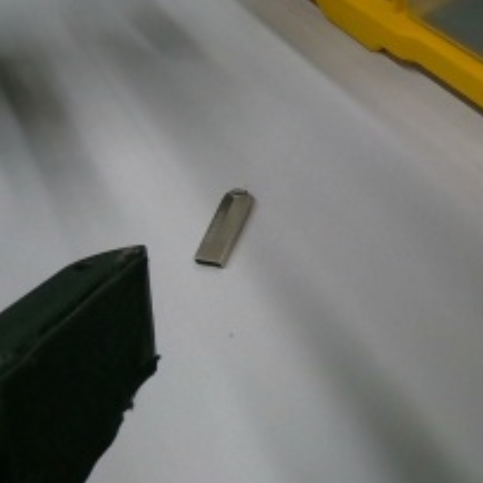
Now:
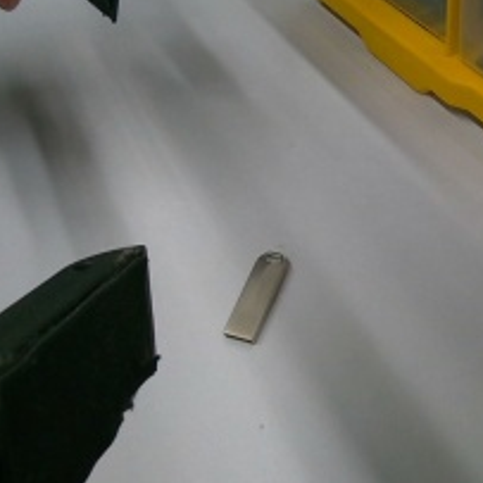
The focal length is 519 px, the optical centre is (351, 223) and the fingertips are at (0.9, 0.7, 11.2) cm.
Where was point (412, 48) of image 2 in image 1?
[363, 8]
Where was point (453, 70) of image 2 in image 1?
[400, 24]
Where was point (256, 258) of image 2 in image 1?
[223, 195]
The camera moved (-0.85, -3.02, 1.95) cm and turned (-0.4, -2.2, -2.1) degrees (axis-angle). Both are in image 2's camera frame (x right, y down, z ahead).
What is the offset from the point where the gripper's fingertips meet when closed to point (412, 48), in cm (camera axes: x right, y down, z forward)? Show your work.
Match in image 1: (363, 8)
Lens distortion: small
With the camera's turn undone = (363, 8) rotated by (0.4, 2.2, 2.1) degrees = (391, 4)
Shift in y = 4 - 48 = -44 px
Pixels from centre = 4 - 223 = -219 px
Depth = (focal length * move down - pixels from centre * move ahead) / shift = (519 * (-3.02) - (-219) * 1.95) / (-44) = (-1567.38 - (-427.05)) / (-44) = -1140.33 / (-44) = 25.9 cm
Right of the camera = (x - centre x) * depth / focal length = (412 - 351) * 25.9 / 519 = 3.0 cm
Down from the camera = (y - centre y) * depth / focal length = (48 - 223) * 25.9 / 519 = -8.7 cm
Offset = (right, down, depth) - fingertips = (3.0, -8.7, 25.9) - (0.9, 0.7, 11.2) = (2.1, -9.4, 14.7) cm
Would closing now pinch that exact spot? no
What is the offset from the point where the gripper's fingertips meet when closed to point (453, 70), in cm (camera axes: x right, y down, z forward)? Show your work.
Match in image 1: (400, 24)
Lens distortion: small
With the camera's turn undone = (400, 24) rotated by (0.4, 2.2, 2.1) degrees = (428, 21)
Shift in y = 21 - 70 = -49 px
Pixels from centre = 21 - 223 = -202 px
Depth = (focal length * move down - pixels from centre * move ahead) / shift = (519 * (-3.02) - (-202) * 1.95) / (-49) = (-1567.38 - (-393.9)) / (-49) = -1173.48 / (-49) = 23.9 cm
Right of the camera = (x - centre x) * depth / focal length = (453 - 351) * 23.9 / 519 = 4.7 cm
Down from the camera = (y - centre y) * depth / focal length = (70 - 223) * 23.9 / 519 = -7.0 cm
Offset = (right, down, depth) - fingertips = (4.7, -7.0, 23.9) - (0.9, 0.7, 11.2) = (3.8, -7.7, 12.7) cm
Would closing now pinch that exact spot? no
